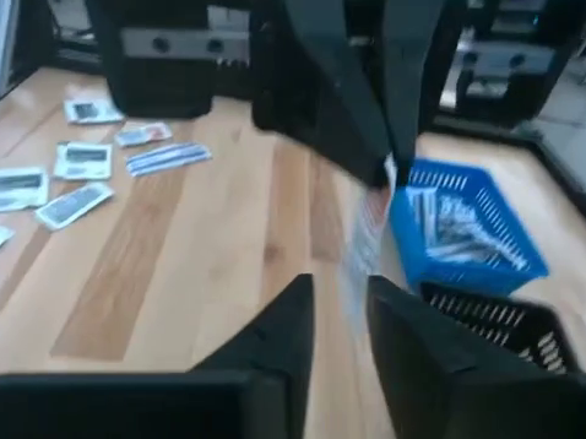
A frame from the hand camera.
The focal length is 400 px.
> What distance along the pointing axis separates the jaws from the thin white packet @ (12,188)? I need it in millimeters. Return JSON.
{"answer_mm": 250}
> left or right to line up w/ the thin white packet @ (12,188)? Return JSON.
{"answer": "left"}
